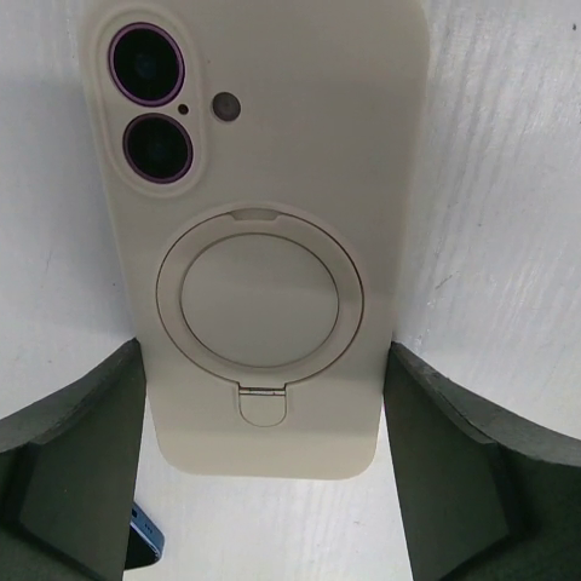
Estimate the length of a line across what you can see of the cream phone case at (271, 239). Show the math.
Actual size ≈ 6.8 cm
Opposite edges: (116, 239), (400, 239)
Size in the image = 400 - 116 = 284 px
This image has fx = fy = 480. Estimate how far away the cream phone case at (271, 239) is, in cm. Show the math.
Depth = focal length * actual size / size in the image = 480 * 6.8 / 284 = 11.5 cm
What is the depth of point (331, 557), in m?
0.207
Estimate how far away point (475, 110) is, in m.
0.107
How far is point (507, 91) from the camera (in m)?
0.104
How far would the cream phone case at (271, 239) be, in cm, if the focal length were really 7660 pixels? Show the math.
Depth = focal length * actual size / size in the image = 7660 * 6.8 / 284 = 183.4 cm
